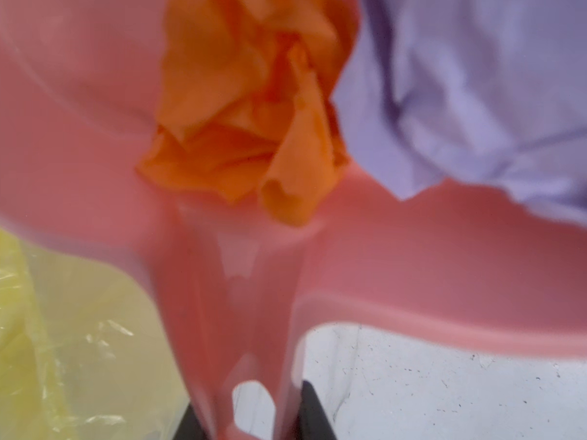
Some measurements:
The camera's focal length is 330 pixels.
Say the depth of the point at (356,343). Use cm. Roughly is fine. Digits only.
36

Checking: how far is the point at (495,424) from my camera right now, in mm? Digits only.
312

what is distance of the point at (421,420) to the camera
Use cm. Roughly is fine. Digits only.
35

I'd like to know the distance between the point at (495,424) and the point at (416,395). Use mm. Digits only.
64

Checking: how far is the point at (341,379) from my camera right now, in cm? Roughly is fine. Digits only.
38

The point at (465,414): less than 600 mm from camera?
yes

